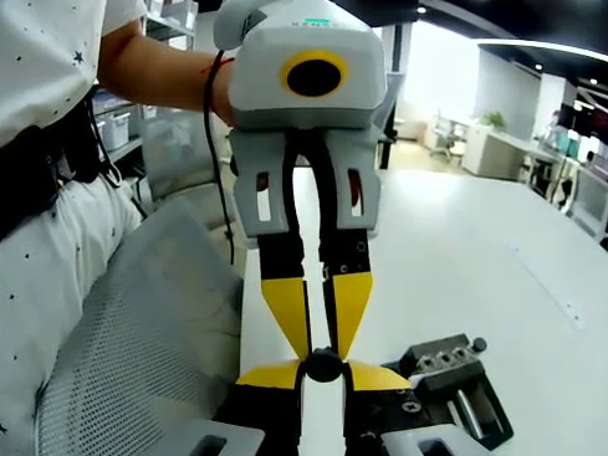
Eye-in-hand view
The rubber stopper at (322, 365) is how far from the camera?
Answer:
roughly 111 mm
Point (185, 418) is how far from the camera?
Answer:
roughly 190 mm
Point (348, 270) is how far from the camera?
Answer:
roughly 128 mm
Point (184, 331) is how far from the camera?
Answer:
roughly 264 mm
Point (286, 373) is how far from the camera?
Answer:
roughly 88 mm
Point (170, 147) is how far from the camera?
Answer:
roughly 1372 mm
